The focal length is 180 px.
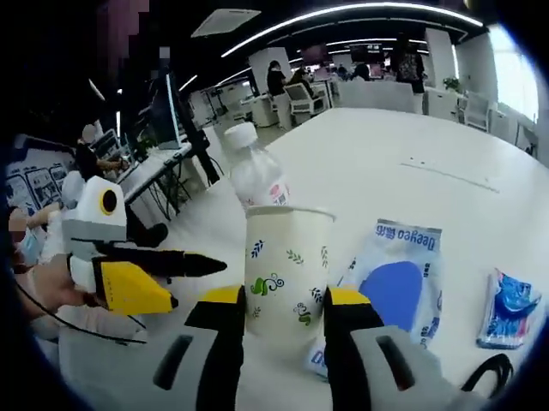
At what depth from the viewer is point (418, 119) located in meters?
0.57

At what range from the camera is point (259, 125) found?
3.93 m

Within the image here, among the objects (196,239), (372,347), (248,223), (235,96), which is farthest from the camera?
(235,96)

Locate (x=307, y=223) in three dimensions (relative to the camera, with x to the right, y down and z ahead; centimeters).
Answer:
(1.2, 0.8, 9.1)

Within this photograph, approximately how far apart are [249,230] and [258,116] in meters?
4.27

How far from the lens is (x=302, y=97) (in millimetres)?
2494

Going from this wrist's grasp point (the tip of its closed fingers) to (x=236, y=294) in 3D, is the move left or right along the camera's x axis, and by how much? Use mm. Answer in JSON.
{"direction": "left", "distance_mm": 37}

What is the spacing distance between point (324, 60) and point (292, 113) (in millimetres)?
1272

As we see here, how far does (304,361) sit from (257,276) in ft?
0.43

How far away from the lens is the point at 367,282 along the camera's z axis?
0.18 meters

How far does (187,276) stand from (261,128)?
14.138 ft

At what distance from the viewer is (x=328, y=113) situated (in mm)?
841

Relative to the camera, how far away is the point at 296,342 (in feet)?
0.27

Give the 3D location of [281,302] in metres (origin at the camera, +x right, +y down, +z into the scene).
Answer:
(-0.001, 0.050, 0.085)

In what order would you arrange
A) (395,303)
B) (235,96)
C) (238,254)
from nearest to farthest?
(395,303)
(238,254)
(235,96)

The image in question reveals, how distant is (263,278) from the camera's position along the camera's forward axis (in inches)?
3.52

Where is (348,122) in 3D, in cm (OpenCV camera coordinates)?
(27.0, -35.5, 65.1)

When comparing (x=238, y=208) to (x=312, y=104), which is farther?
(x=312, y=104)

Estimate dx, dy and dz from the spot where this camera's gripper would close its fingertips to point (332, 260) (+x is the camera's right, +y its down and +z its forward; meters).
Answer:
(0.053, 0.014, 0.095)

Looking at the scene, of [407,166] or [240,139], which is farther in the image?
[407,166]

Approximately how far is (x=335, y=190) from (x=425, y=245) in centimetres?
19.4

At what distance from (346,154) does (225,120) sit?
4987 mm

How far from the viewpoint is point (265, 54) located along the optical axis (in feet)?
11.51

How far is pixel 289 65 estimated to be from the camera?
3.51 metres

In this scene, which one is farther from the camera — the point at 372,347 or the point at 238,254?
the point at 238,254

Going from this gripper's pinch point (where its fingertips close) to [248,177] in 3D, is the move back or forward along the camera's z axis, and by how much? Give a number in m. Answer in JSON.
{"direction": "forward", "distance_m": 0.051}

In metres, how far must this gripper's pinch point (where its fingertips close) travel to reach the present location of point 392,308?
0.12
